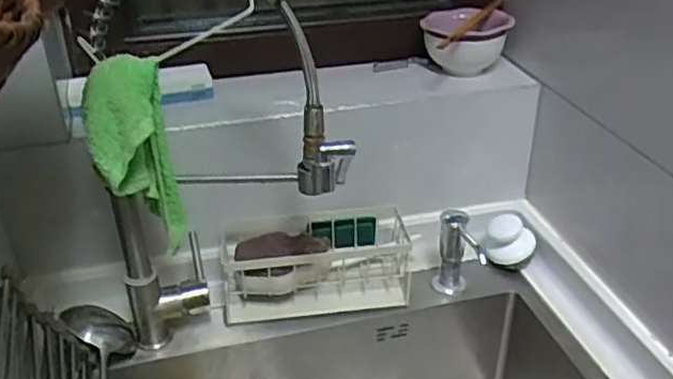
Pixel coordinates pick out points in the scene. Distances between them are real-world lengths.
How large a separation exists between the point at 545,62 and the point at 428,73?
0.17 meters

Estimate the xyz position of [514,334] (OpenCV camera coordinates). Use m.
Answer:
(0.249, 0.203, 0.926)

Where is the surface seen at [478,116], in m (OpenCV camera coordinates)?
(0.197, -0.101, 0.913)

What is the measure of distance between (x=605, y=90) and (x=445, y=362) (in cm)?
42.2

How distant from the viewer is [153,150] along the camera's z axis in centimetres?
62.9

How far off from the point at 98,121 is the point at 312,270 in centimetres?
32.9

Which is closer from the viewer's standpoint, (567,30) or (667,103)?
(667,103)

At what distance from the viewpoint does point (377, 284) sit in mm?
856

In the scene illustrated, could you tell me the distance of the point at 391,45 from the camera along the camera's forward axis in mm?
927

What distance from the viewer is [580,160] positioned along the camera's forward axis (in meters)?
0.90

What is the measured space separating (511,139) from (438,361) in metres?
0.34

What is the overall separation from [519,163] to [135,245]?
0.60 metres

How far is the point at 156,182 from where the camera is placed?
645mm

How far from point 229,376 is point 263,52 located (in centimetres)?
43.4

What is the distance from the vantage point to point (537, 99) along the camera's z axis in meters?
0.91

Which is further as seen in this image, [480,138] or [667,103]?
[480,138]

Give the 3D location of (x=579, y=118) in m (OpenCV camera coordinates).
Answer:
(0.310, -0.091, 0.842)

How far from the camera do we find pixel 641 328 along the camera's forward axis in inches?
29.05

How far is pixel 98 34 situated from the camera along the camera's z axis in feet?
1.97

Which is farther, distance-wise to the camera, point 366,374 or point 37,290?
point 366,374

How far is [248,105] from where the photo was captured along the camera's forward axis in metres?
0.84
